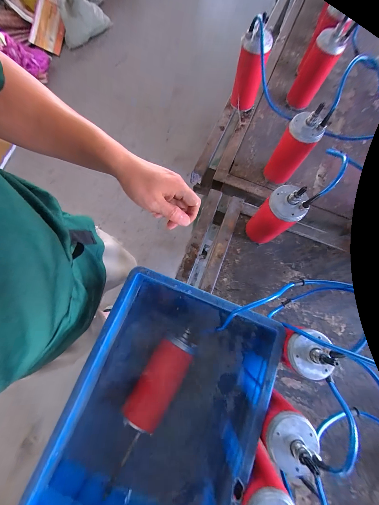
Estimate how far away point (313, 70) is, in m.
0.541
